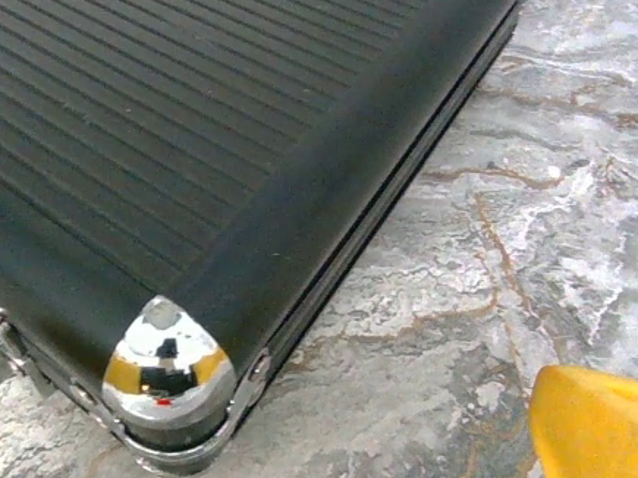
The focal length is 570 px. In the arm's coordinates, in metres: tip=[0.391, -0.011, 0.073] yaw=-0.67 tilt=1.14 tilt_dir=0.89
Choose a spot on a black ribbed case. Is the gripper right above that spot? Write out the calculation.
Black ribbed case: at (140, 50)
Going straight down, the gripper lands at: (249, 418)
Gap right in the image ~ -0.023 m
Gap up in the image ~ 0.074 m
Image right, in the arm's axes = (cos(yaw), sin(yaw)) = (cos(-0.67), sin(-0.67)) = (0.784, -0.621)
Image up, in the arm's axes = (-sin(yaw), cos(yaw)) = (0.621, 0.784)
Move = gap right * image right + gap up * image up = -0.023 * (0.784, -0.621) + 0.074 * (0.621, 0.784) = (0.028, 0.072) m
New position = tip + move = (0.391, -0.011) + (0.028, 0.072) = (0.419, 0.061) m
Distance to move = sqrt(0.028**2 + 0.072**2) = 0.077 m
Lined up (within 0.02 m)? 0.077 >= 0.02, so no
